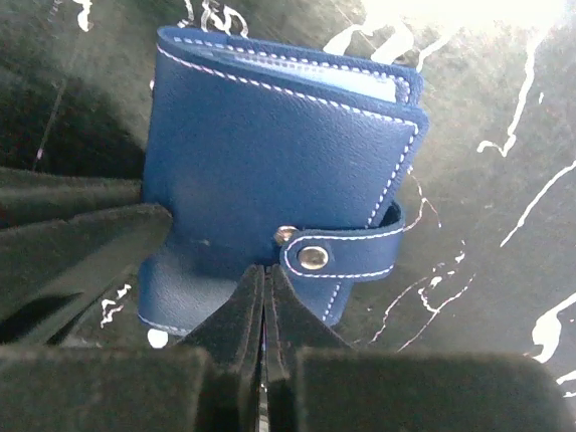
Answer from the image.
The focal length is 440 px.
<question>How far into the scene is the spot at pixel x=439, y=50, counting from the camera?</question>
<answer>~127 millimeters</answer>
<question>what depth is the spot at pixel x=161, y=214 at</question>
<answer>~134 millimeters</answer>
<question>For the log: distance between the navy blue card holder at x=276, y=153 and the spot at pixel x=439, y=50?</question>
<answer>~56 millimeters</answer>
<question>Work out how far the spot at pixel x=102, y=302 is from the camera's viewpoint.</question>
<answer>~173 millimeters</answer>
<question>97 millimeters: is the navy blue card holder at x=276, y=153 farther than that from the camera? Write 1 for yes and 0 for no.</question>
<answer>1</answer>
